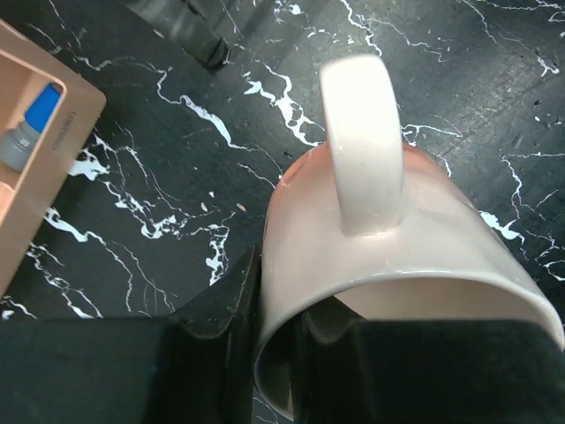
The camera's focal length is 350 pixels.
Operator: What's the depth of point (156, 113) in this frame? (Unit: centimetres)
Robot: about 25.4cm
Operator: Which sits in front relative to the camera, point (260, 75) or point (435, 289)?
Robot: point (435, 289)
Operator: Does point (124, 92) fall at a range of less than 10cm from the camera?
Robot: no
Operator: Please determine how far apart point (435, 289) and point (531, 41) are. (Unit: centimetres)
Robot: about 18.3cm
